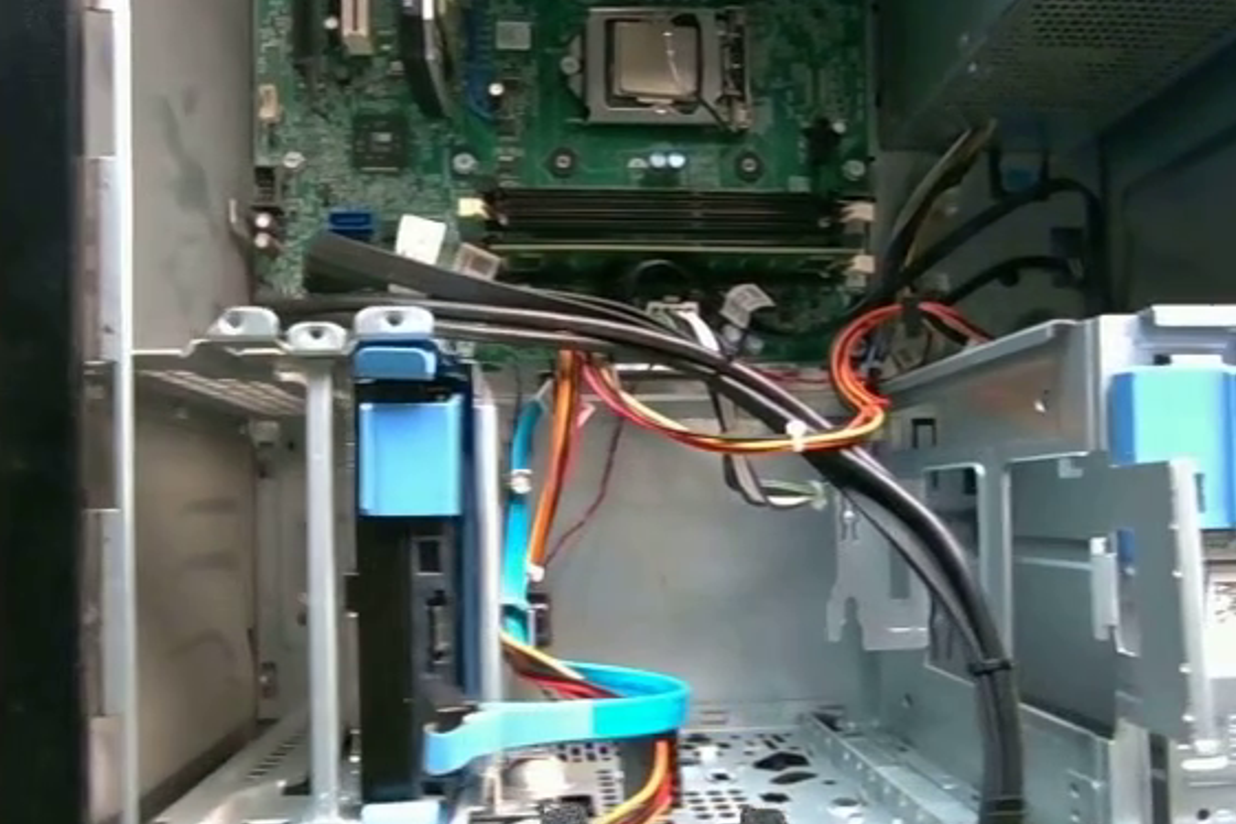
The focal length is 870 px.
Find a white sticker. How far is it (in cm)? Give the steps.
Location: (1234, 591)
Endpoints: (1230, 573), (1233, 674)
Span in the image = sqrt((1233 - 1230)**2 + (674 - 573)**2) = 101 px
Actual span ~ 2.5 cm
Distance = focal length * actual span / span in the image = 870 * 2.5 / 101 = 21.5 cm
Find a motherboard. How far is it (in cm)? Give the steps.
Location: (631, 128)
Endpoints: (256, 141), (866, 141)
Span in the image = 866 - 256 = 610 px
Actual span ~ 24.3 cm
Distance = focal length * actual span / span in the image = 870 * 24.3 / 610 = 34.7 cm
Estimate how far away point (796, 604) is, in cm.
36.7
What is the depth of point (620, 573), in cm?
36.1
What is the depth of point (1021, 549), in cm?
24.7
